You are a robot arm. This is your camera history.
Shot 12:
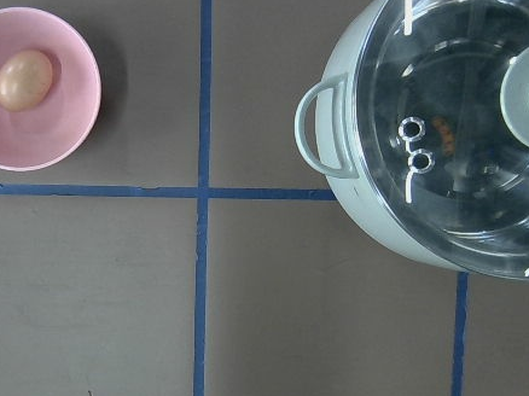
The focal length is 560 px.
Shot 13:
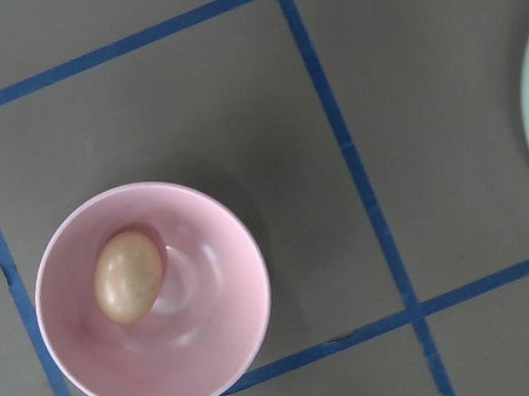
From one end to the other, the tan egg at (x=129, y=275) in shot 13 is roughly 62 millimetres.
